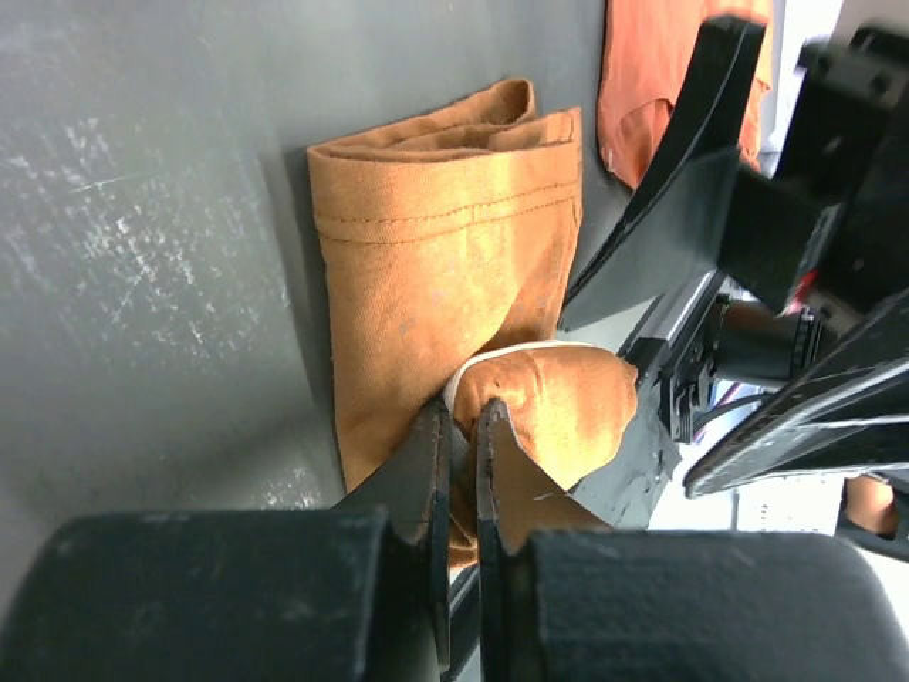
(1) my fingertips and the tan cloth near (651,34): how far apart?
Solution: 20.9 centimetres.
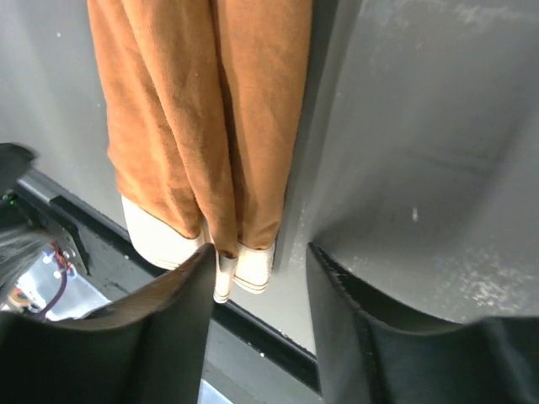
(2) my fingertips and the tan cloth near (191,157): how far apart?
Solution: 5.3 centimetres.
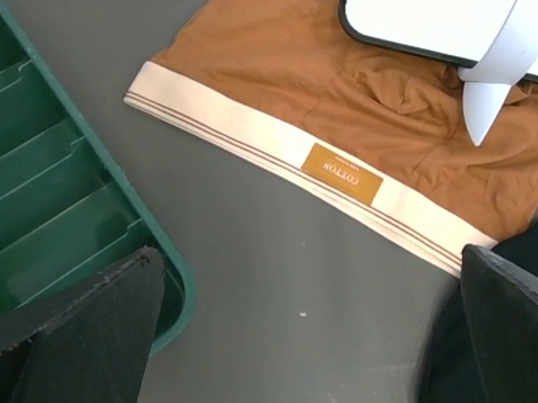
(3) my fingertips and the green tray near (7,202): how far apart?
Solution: 23.1 centimetres.
